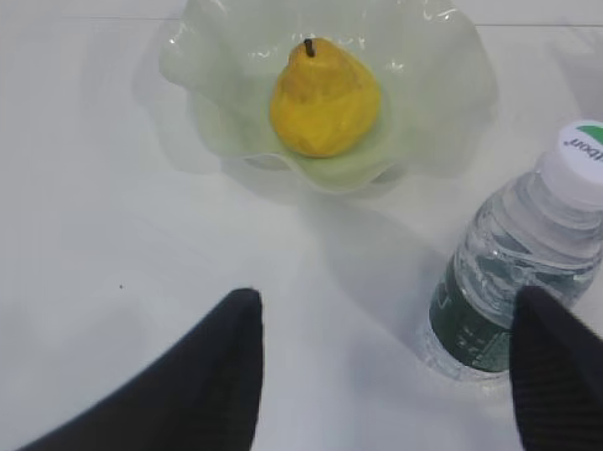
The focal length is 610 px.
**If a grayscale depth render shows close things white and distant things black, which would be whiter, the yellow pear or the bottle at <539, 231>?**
the bottle

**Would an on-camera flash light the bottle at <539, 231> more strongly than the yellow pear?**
yes

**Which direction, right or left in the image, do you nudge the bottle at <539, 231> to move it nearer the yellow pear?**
left

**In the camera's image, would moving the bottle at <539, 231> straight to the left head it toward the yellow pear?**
yes

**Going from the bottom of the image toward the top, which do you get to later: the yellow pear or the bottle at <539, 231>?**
the yellow pear

